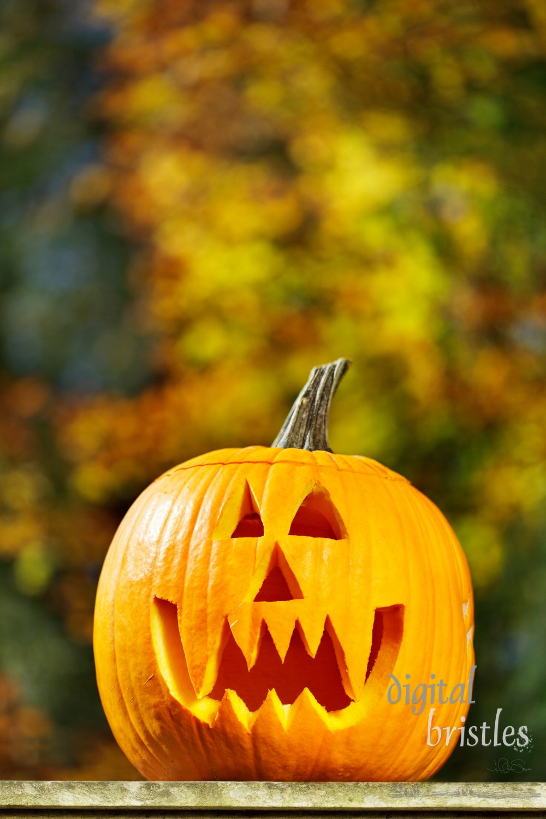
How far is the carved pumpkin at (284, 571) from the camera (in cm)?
192.1
